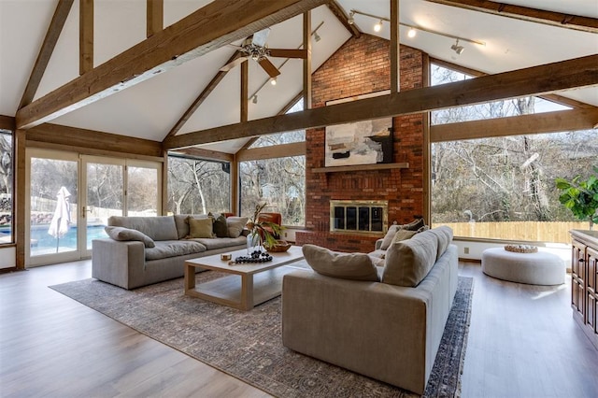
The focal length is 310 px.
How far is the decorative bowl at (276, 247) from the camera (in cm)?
407.4
